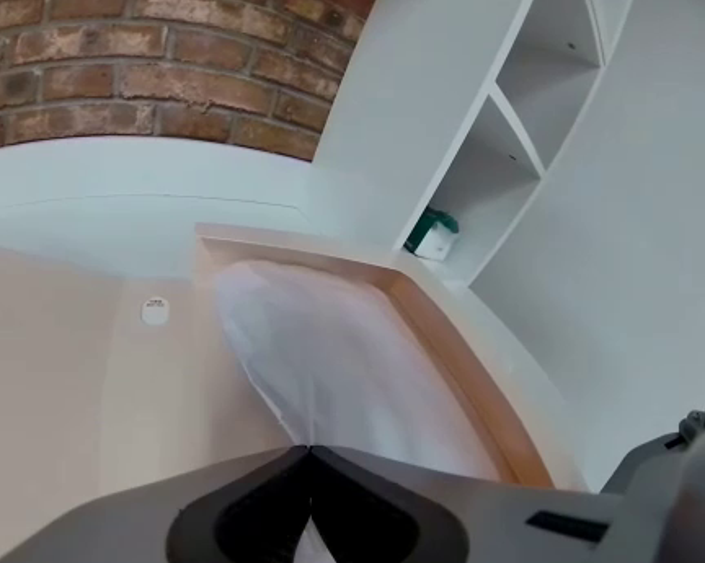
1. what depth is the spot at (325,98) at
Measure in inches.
16.3
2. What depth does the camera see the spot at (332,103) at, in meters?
0.425
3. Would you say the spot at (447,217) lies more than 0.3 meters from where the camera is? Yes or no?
Yes.
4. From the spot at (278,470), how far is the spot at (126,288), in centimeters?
17.9
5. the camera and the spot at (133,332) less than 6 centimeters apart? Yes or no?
No.
